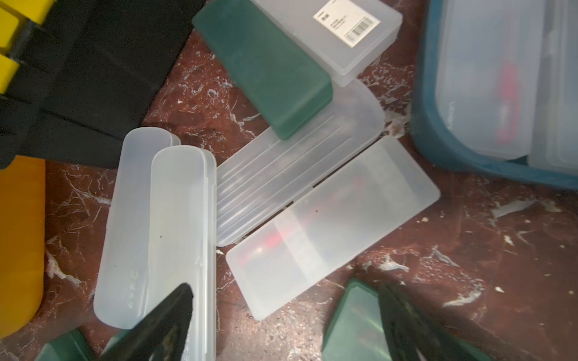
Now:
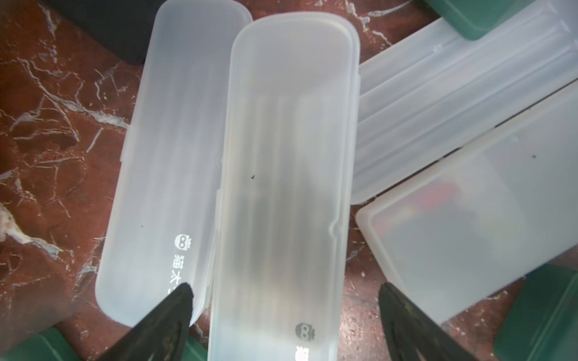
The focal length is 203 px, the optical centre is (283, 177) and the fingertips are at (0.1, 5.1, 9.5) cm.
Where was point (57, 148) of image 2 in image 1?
[78, 220]
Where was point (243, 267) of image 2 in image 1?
[159, 288]
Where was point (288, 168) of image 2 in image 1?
[176, 231]
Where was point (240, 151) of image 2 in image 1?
[156, 222]
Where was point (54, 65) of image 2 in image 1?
[77, 171]
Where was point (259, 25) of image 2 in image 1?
[161, 153]
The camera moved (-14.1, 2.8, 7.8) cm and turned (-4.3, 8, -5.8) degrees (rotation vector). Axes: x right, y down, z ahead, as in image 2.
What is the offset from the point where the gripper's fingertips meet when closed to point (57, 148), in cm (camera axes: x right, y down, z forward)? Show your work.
Same point in image 1: (78, 220)
Lens distortion: small
Corrected for the turn = (78, 220) rotated by (4.3, -8, 5.8) degrees = (10, 185)
Shift in x = 10 - 57 = -47 px
Pixels from centre = 10 - 283 = -273 px
Depth = (focal length * move right - pixels from centre * move ahead) / shift = (203 * (-14.1) - (-273) * 7.8) / (-47) = (-2862.3 - (-2129.4)) / (-47) = -732.9 / (-47) = 15.6 cm
Right of the camera = (x - centre x) * depth / focal length = (57 - 283) * 15.6 / 203 = -17.4 cm
Down from the camera = (y - centre y) * depth / focal length = (148 - 177) * 15.6 / 203 = -2.2 cm
From the fingertips = (right, down, depth) - fingertips = (-17.4, -2.2, 15.6) - (0.1, 5.1, 9.5) = (-17.5, -7.3, 6.1) cm
Between the fingers? no
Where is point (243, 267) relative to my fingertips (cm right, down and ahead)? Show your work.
Same point in image 1: (159, 288)
Lens distortion: small
Corrected for the turn = (159, 288) rotated by (4.3, -8, 5.8) degrees = (111, 264)
Shift in x = 111 - 243 = -132 px
Pixels from centre = 111 - 283 = -172 px
Depth = (focal length * move right - pixels from centre * move ahead) / shift = (203 * (-14.1) - (-172) * 7.8) / (-132) = (-2862.3 - (-1341.6)) / (-132) = -1520.7 / (-132) = 11.5 cm
Right of the camera ~ -2.3 cm
Down from the camera ~ 4.8 cm
From the fingertips = (right, down, depth) - fingertips = (-2.3, 4.8, 11.5) - (0.1, 5.1, 9.5) = (-2.4, -0.3, 2.0) cm
Between the fingers? no
